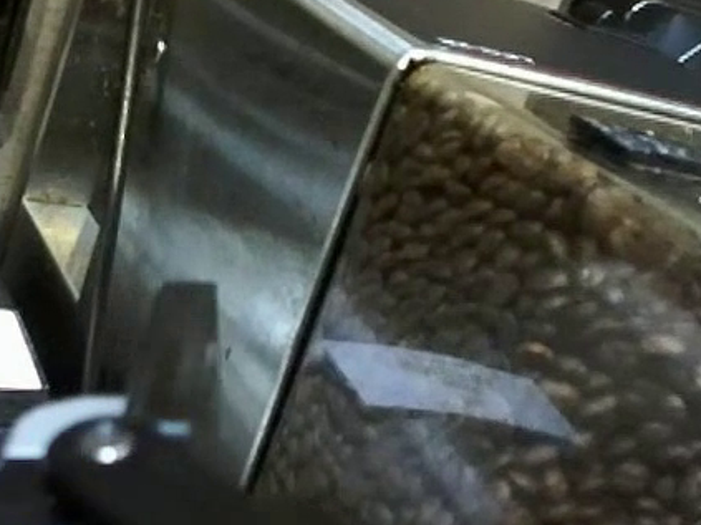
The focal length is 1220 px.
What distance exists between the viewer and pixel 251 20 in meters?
0.378

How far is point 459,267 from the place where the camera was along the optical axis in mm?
279

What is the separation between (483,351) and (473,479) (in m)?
0.028

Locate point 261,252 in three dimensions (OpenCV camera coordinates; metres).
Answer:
(-0.026, -0.003, 0.355)

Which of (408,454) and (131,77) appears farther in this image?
(131,77)

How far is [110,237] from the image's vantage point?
0.427 metres

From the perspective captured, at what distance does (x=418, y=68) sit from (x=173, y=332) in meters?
0.177

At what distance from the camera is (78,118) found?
550 millimetres

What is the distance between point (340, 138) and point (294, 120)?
28 millimetres

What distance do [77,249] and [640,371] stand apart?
0.337 metres

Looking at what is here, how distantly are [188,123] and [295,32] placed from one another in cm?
6.8

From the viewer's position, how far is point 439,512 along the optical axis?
278 millimetres

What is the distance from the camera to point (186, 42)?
41.6 cm

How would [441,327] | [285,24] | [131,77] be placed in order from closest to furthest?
[441,327]
[285,24]
[131,77]

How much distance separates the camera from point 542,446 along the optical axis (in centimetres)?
25.4

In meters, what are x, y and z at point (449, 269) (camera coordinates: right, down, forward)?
(0.023, 0.001, 0.283)

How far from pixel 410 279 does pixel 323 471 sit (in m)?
0.059

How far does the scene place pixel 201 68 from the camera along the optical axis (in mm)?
403

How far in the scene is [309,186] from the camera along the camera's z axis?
0.337m

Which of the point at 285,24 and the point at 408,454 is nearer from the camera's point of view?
the point at 408,454

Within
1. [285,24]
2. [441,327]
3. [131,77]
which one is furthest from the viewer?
[131,77]

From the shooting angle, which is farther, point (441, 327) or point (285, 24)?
point (285, 24)

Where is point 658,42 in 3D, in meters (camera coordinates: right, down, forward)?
(0.161, -0.116, 0.634)
